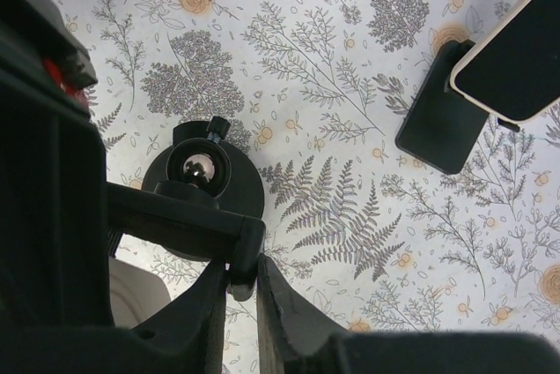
the phone stand at (444, 123) distance from fingertips ... 31 cm.
